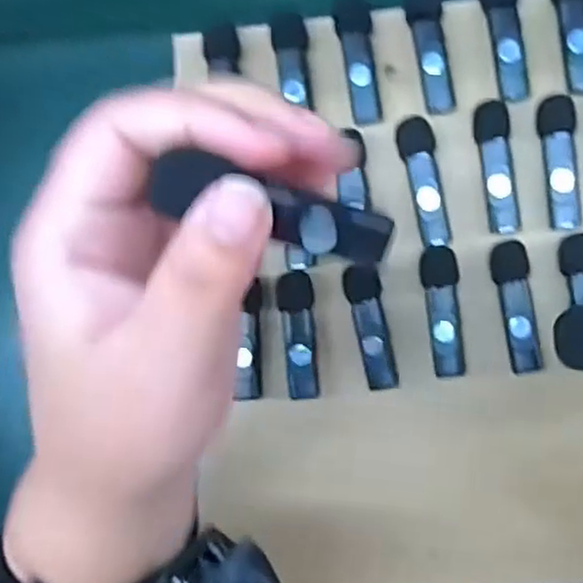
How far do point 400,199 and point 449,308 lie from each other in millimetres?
65

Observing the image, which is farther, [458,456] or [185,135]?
[458,456]

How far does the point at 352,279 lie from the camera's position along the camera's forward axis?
345 millimetres

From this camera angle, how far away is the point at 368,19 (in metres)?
0.36

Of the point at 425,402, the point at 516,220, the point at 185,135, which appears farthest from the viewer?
the point at 425,402

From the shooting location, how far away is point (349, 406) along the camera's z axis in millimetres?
361

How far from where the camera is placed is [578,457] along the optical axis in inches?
13.89

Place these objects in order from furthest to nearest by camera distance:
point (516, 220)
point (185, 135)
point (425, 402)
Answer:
point (425, 402) → point (516, 220) → point (185, 135)

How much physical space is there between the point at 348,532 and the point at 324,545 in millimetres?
14

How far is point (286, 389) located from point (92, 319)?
0.18 meters

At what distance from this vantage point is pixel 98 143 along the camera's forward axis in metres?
0.17

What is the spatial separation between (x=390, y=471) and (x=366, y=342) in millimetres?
75

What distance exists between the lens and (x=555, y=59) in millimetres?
335

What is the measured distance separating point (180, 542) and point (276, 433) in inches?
3.67

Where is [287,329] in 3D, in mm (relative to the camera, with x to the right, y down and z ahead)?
(-1, 20, 352)

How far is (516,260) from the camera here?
1.089 ft

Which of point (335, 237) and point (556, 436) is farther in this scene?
point (556, 436)

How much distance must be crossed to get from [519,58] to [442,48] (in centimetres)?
3.9

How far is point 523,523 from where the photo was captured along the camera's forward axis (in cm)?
35.4

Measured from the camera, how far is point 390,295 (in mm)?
363

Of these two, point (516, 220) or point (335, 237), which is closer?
point (335, 237)

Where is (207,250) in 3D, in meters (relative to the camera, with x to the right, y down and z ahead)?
(-0.019, -0.009, 0.165)

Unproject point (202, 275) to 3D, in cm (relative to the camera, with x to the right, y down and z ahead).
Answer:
(-2.0, -0.3, 16.6)
